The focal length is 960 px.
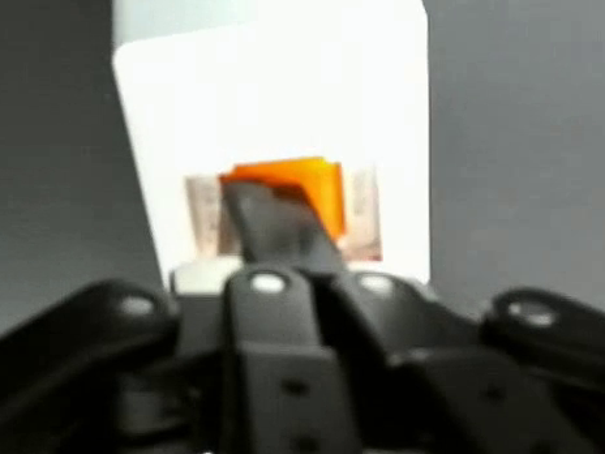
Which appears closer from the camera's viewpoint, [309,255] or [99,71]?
[309,255]

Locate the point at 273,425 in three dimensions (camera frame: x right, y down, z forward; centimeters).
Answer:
(-0.3, 1.9, 9.5)

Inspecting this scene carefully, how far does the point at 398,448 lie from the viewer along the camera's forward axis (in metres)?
0.11

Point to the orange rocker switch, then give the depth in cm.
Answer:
(324, 188), 17.7 cm

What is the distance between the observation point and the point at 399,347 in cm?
11.6

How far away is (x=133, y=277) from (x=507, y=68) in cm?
9.9

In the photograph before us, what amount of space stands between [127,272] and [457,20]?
0.321 ft

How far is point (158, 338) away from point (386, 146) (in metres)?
0.07

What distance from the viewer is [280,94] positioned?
6.67 inches

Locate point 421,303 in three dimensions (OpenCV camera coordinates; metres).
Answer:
(0.015, 0.010, 0.133)

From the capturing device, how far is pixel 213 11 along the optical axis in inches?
6.47

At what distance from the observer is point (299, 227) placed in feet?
0.51

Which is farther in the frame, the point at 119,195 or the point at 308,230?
the point at 119,195

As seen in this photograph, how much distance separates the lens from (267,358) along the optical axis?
0.11 m

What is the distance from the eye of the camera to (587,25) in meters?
0.20

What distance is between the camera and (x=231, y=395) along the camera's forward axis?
10.1 cm

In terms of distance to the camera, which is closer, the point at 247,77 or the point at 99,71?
the point at 247,77

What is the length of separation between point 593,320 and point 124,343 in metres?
0.06
